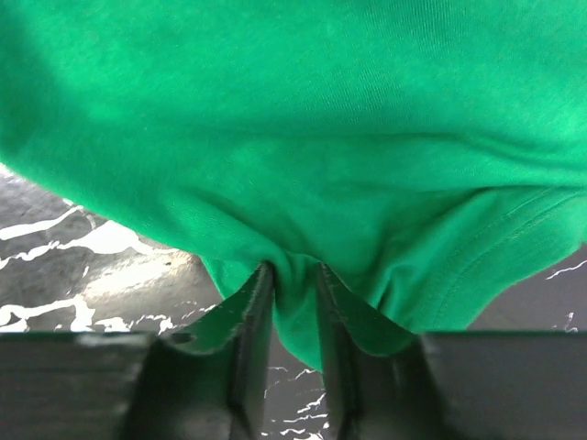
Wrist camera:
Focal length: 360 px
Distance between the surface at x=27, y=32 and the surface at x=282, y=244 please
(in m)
0.098 m.
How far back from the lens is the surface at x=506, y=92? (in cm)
11.6 cm.
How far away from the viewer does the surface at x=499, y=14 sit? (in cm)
10.6 cm.
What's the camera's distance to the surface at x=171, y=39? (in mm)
97 mm.
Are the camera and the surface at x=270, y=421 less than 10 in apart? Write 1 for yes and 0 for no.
1
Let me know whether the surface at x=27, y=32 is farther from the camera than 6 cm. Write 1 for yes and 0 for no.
1
